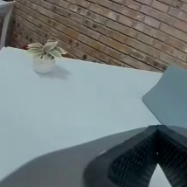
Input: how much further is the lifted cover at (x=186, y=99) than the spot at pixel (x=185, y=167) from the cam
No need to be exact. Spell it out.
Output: Nineteen centimetres
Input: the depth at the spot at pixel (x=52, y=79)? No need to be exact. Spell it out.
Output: Thirty-seven centimetres
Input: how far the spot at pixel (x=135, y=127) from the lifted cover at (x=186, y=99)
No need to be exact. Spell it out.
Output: Thirteen centimetres
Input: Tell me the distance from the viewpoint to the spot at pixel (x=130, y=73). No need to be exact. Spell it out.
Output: Fifty-eight centimetres
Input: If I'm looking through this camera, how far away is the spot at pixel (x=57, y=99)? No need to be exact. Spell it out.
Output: Thirty-one centimetres
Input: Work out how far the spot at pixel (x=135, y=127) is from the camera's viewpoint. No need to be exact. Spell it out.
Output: Twenty-nine centimetres
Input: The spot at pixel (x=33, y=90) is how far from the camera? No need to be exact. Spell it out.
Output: Thirty-one centimetres
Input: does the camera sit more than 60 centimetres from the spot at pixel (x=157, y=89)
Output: No
